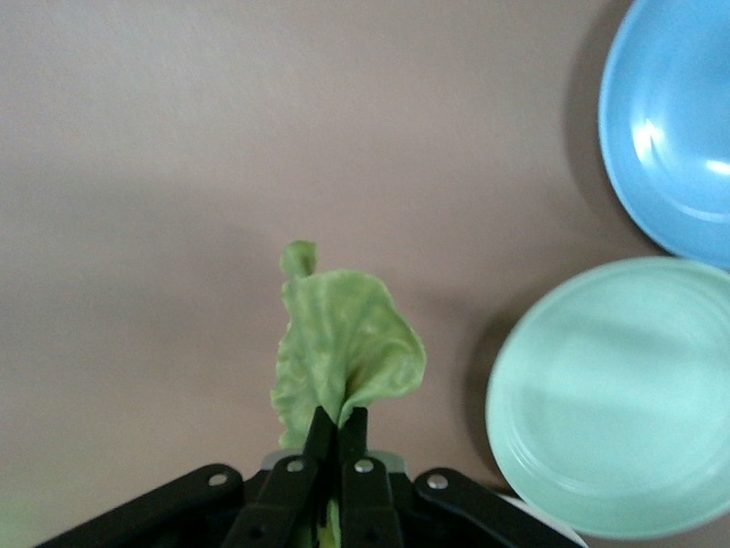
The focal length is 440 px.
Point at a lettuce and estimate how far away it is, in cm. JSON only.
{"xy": [350, 353], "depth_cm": 15.2}
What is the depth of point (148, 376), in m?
0.320
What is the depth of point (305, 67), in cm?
27.3
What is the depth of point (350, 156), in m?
0.282
